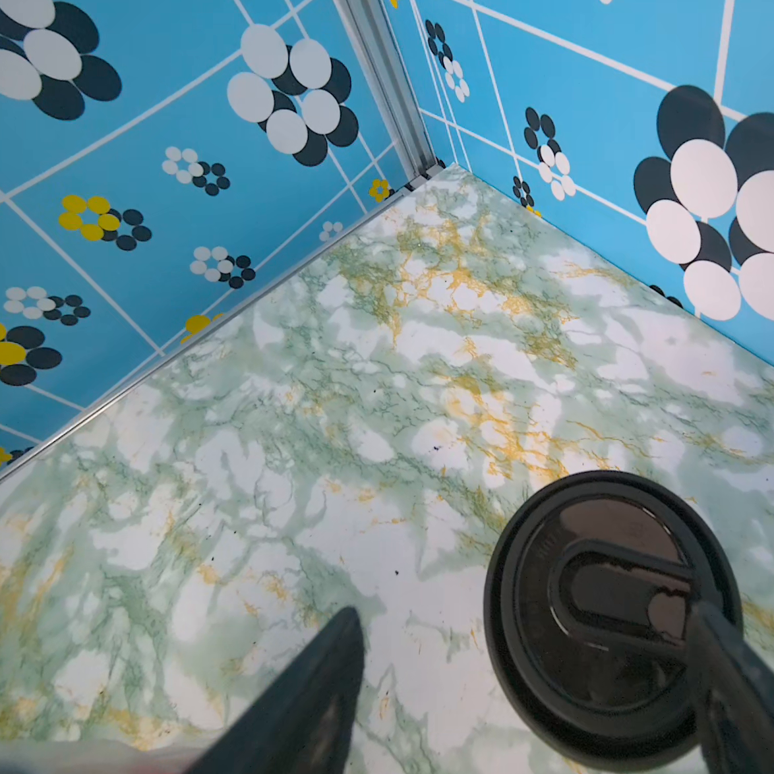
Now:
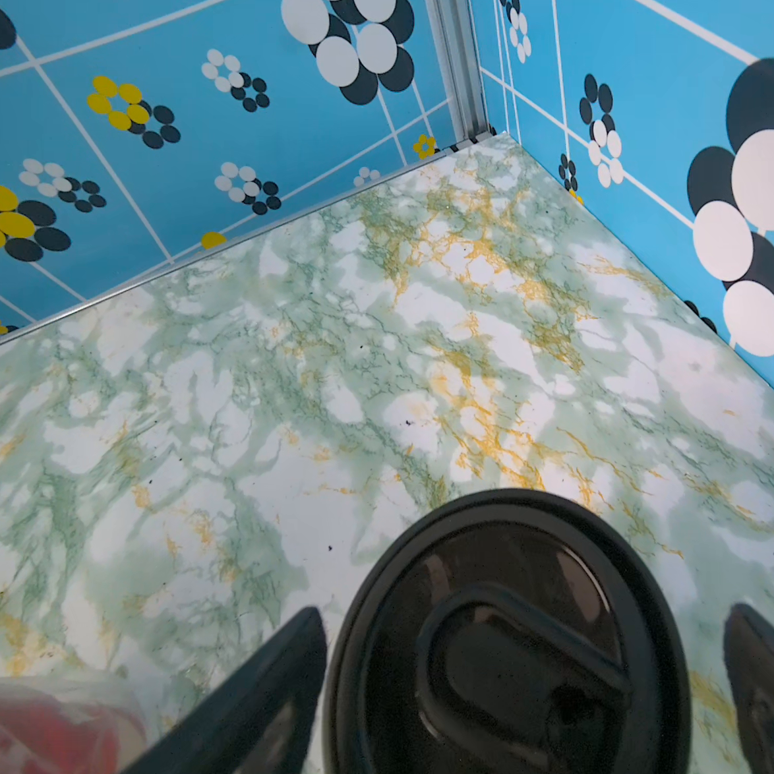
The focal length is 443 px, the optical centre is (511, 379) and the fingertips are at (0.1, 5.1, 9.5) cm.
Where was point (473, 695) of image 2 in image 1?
[600, 610]
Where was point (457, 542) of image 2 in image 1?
[550, 521]
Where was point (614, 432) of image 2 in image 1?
[616, 412]
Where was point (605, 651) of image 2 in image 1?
[675, 559]
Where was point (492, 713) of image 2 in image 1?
[616, 616]
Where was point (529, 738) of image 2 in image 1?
[645, 625]
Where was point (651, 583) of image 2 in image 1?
[692, 514]
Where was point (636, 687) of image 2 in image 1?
[701, 577]
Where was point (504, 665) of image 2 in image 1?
[612, 586]
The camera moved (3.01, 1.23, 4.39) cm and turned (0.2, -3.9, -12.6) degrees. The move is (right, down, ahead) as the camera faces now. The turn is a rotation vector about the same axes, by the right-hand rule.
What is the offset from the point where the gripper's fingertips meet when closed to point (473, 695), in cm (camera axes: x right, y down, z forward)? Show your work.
In image 1: (600, 610)
Lens distortion: small
Corrected for the turn = (600, 610) rotated by (-0.2, 3.9, 12.6) degrees = (578, 632)
Shift in x = 578 − 473 = 105 px
Pixels from centre = 578 − 511 = 67 px
Depth = (focal length × move right − pixels from centre × move ahead) ÷ shift = (443 × 3.01 − 67 × 4.39) ÷ 105 = (1333.43 − 294.13) ÷ 105 = 1039.3 ÷ 105 = 9.9 cm
Right of the camera ≈ -0.9 cm
Down from the camera ≈ 6.6 cm
From the fingertips = (right, down, depth) − fingertips = (-0.9, 6.6, 9.9) − (0.1, 5.1, 9.5) = (-1.0, 1.5, 0.4) cm
Between the fingers? maybe
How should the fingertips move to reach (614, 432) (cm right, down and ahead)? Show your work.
In image 1: (616, 412)
Lens distortion: small
Corrected for the turn = (616, 412) rotated by (-0.2, 3.9, 12.6) degrees = (638, 440)
Shift in x = 638 − 614 = 24 px
Pixels from centre = 638 − 511 = 127 px
Depth = (focal length × move right − pixels from centre × move ahead) ÷ shift = (443 × 3.01 − 127 × 4.39) ÷ 24 = (1333.43 − 557.53) ÷ 24 = 775.9 ÷ 24 = 32.3 cm
Right of the camera ≈ 7.5 cm
Down from the camera ≈ 3.6 cm
From the fingertips = (right, down, depth) − fingertips = (7.5, 3.6, 32.3) − (0.1, 5.1, 9.5) = (7.4, -1.5, 22.8) cm
Between the fingers? no
